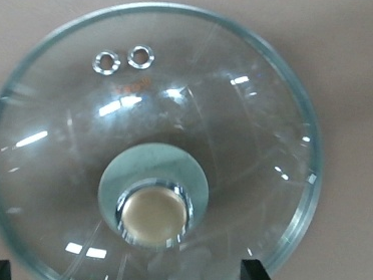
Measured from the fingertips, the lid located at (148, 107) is 5 inches away.
